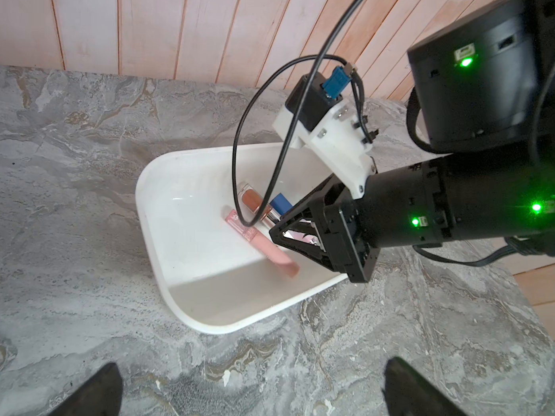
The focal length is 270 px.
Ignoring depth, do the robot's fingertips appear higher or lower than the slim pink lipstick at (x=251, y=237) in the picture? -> lower
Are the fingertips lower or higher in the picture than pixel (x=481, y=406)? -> higher
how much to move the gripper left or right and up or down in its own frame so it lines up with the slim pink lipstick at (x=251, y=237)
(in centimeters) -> 0.3 cm left, 6.3 cm down
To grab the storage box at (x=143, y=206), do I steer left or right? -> left
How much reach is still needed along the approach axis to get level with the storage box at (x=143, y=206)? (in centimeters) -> about 14.2 cm
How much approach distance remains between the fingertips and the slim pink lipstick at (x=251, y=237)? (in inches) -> about 7.5 in
